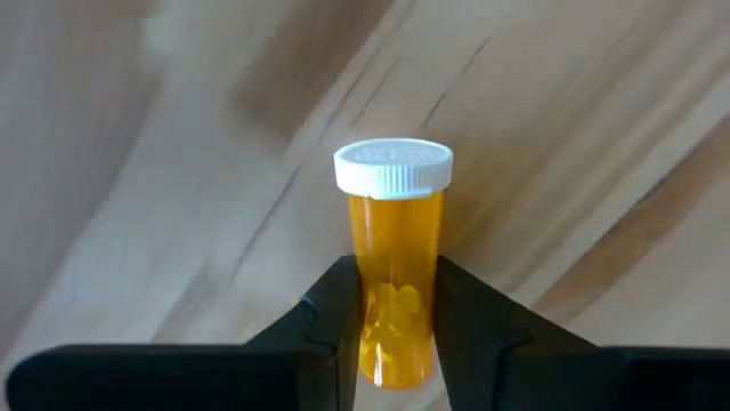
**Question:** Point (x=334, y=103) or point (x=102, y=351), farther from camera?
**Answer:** point (x=334, y=103)

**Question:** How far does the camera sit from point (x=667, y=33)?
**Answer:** 0.094 m

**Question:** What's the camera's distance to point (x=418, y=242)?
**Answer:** 0.083 m

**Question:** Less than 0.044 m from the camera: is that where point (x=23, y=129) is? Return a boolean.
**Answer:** false

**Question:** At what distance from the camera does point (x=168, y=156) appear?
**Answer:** 0.100 m

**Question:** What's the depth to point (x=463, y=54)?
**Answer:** 0.094 m

